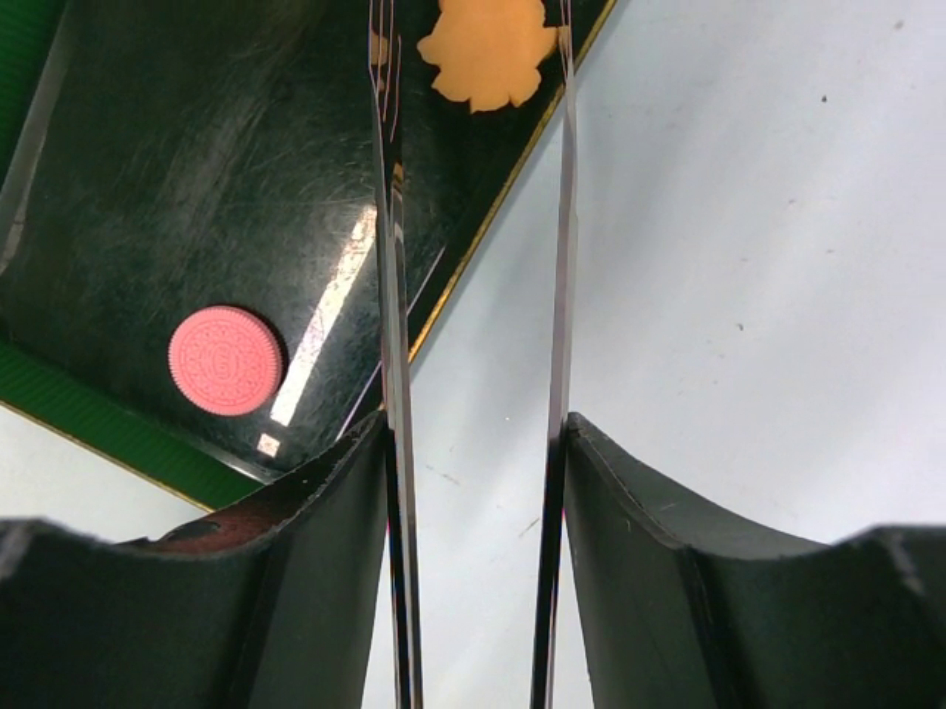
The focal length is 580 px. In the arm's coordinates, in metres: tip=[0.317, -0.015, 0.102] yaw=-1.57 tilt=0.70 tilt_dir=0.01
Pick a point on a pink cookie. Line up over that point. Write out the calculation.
Pink cookie: pixel (225, 358)
Spot straight below the gripper: (480, 359)
Offset right in the image ≈ -0.101 m
Offset up in the image ≈ 0.003 m
Image right, in the arm's axes = (cos(yaw), sin(yaw)) = (cos(-1.57), sin(-1.57)) = (0.001, -1.000)
Image up, in the arm's axes = (-sin(yaw), cos(yaw)) = (1.000, 0.001)
Move = offset right × image right + offset up × image up = -0.101 × (0.001, -1.000) + 0.003 × (1.000, 0.001) = (0.003, 0.101) m
New position = tip + move = (0.317, -0.015) + (0.003, 0.101) = (0.320, 0.086) m
Length of the move = √(0.003² + 0.101²) = 0.101 m
Lined up to begin with (within 0.02 m)? 0.101 ≥ 0.02, so no
